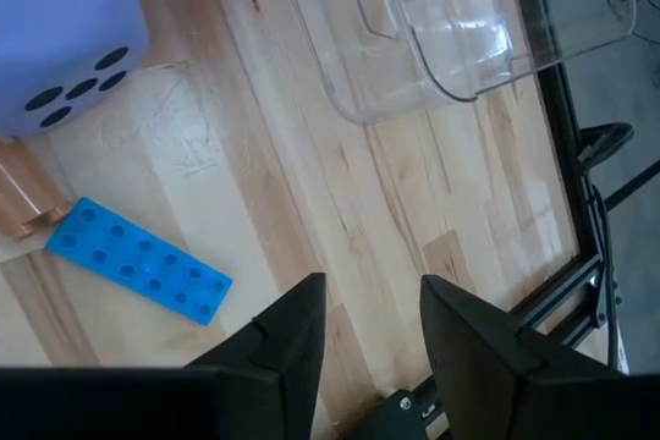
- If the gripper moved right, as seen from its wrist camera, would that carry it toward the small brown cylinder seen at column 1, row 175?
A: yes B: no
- B
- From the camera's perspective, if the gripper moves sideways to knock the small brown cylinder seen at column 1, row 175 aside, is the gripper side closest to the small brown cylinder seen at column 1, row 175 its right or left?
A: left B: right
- A
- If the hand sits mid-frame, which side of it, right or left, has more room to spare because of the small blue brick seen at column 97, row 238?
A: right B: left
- A
